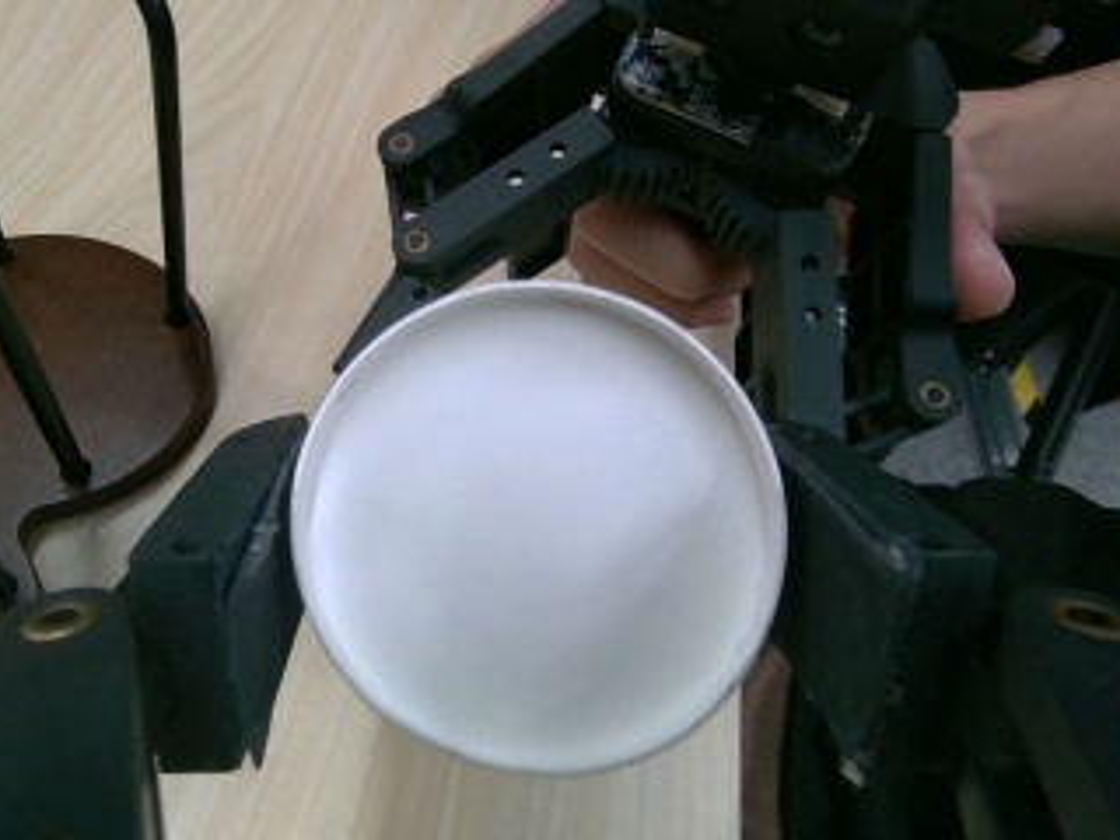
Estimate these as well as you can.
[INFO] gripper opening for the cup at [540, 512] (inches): 2.0
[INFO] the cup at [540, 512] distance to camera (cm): 8.1
